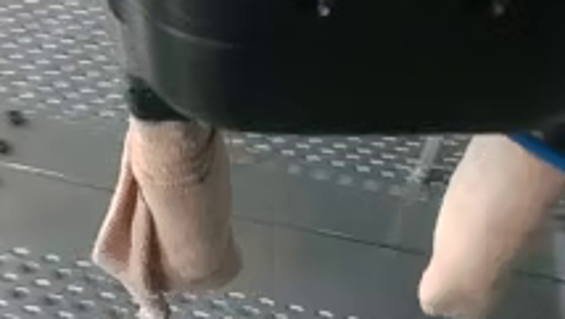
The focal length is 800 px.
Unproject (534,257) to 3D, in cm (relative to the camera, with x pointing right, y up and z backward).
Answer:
(18.8, -7.3, -59.2)

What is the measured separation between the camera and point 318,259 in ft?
1.822

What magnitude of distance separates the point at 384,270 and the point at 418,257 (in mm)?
31

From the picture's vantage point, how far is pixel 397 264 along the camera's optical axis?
0.564 metres

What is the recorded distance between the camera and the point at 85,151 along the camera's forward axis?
0.588 meters

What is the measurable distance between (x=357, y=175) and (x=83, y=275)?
8.79 inches

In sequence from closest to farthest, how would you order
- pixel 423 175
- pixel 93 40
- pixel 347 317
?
1. pixel 347 317
2. pixel 423 175
3. pixel 93 40

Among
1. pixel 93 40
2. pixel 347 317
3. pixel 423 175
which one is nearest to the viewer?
pixel 347 317

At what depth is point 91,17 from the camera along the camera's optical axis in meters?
0.695

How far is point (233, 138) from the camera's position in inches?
24.58

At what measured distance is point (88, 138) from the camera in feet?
1.962

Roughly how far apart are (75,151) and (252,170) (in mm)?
129

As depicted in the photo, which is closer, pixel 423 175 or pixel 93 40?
pixel 423 175

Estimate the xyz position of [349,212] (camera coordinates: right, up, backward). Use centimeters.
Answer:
(5.0, -3.9, -59.1)

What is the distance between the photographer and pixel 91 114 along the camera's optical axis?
24.20 inches

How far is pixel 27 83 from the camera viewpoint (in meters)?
0.627

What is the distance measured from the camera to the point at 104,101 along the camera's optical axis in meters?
0.628

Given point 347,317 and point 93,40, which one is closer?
point 347,317

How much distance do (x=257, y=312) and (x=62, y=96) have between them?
0.238 metres

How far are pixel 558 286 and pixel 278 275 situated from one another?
207 millimetres

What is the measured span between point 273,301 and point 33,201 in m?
0.177

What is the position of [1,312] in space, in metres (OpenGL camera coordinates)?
(-0.170, -0.093, -0.485)
